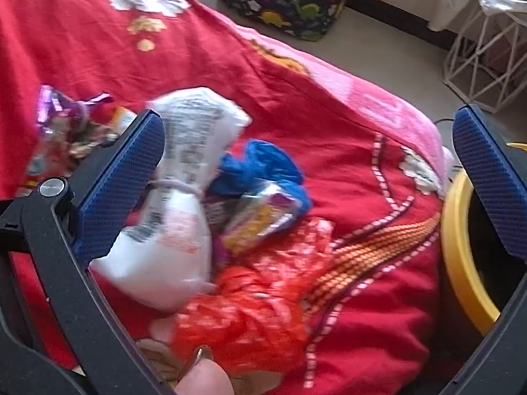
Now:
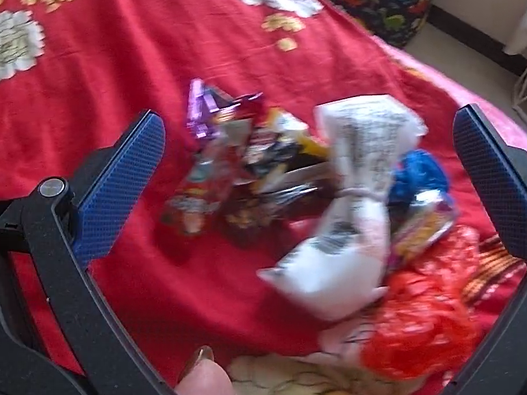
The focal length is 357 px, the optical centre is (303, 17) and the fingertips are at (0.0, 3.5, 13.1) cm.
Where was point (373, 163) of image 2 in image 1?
[183, 155]
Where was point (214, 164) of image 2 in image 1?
[45, 158]
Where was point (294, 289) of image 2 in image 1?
[107, 274]
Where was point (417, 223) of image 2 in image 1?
[248, 216]
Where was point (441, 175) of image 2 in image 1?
[290, 166]
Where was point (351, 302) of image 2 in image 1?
[160, 291]
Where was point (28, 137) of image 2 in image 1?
out of view
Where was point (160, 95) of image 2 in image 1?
[25, 103]
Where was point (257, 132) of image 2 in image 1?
[96, 130]
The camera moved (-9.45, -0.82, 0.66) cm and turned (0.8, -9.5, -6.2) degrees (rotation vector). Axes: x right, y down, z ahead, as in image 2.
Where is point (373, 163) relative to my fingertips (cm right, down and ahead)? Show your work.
Match in image 1: (183, 155)
Lens distortion: too large to triangulate
Depth by eye ~ 20.7 cm
Right of the camera ~ 4.4 cm
Down from the camera ~ 9.2 cm
From the fingertips = (right, down, depth) - fingertips = (4.4, 9.2, 20.7) - (0.0, 3.5, 13.1) = (4.4, 5.7, 7.6) cm
Is that point where the fingertips would close? no
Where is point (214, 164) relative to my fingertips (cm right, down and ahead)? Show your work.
Match in image 1: (45, 158)
Lens distortion: too large to triangulate
Depth by eye ~ 19.1 cm
Right of the camera ~ -5.2 cm
Down from the camera ~ 8.6 cm
From the fingertips = (right, down, depth) - fingertips = (-5.2, 8.6, 19.1) - (0.0, 3.5, 13.1) = (-5.2, 5.1, 6.0) cm
Is that point where the fingertips would close? no
